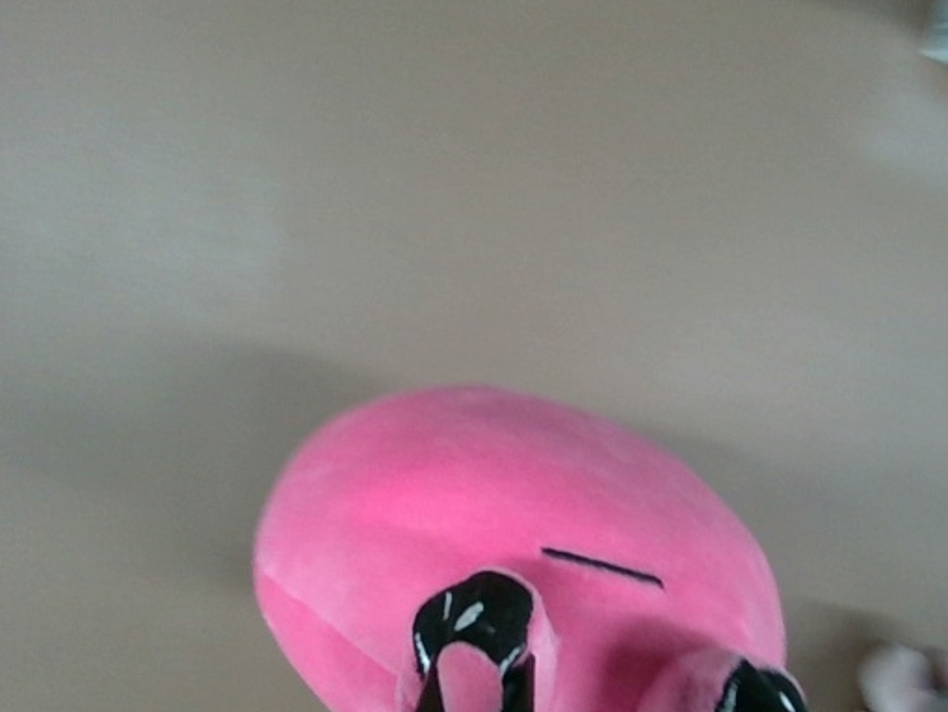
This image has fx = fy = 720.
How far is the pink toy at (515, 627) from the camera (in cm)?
21.4
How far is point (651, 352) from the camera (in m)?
0.476
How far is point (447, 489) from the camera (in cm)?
20.0
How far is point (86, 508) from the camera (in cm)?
44.8
